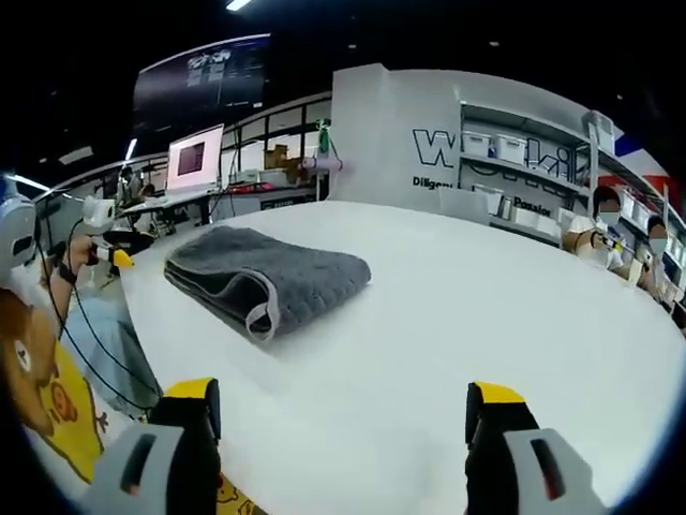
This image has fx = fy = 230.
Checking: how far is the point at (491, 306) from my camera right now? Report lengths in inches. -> 11.1 in.
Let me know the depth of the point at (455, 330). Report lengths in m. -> 0.233 m.
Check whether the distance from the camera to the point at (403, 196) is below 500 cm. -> Yes.
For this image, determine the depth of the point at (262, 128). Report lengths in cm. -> 383.1 cm.
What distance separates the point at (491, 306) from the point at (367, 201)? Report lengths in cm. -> 277.3 cm.
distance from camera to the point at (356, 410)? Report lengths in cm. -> 14.6 cm.
